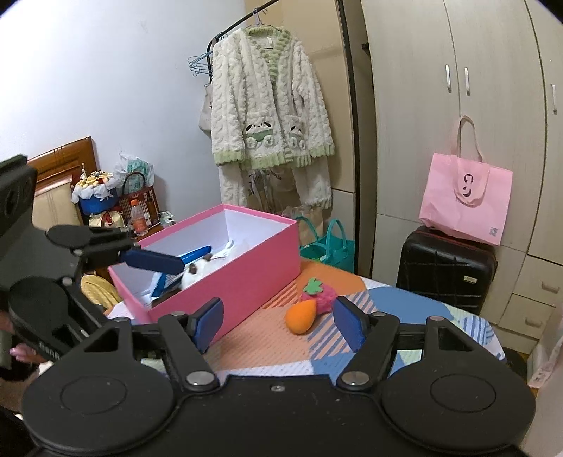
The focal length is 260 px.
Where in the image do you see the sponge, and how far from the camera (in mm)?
(299, 319), 351 mm

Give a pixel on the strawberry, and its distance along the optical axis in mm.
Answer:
[322,294], 384 mm

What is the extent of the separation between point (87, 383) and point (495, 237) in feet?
3.10

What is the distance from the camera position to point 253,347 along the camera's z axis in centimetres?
35.0

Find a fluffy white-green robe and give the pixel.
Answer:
(271, 116)

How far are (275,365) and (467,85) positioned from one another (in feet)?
3.32

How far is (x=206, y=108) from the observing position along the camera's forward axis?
138.6 cm

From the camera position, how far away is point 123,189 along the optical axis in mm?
1194

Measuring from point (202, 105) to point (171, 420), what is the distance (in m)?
1.69

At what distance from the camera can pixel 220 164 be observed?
0.99 metres

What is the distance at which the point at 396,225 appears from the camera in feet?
3.45

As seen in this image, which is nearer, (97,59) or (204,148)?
(97,59)

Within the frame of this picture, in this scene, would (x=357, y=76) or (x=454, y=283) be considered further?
(x=357, y=76)

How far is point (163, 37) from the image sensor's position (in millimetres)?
1080

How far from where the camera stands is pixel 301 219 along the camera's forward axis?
125.8 centimetres

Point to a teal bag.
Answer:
[330,247]

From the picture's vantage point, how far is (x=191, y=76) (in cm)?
129.4

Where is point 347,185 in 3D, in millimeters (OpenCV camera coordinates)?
(359, -301, 1292)

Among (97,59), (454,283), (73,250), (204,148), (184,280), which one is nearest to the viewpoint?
(73,250)

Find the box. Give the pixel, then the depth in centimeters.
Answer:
[239, 278], 36.7 centimeters

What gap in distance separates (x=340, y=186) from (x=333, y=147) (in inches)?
9.83

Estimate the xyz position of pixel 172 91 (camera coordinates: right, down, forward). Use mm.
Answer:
(-615, -897, 1270)
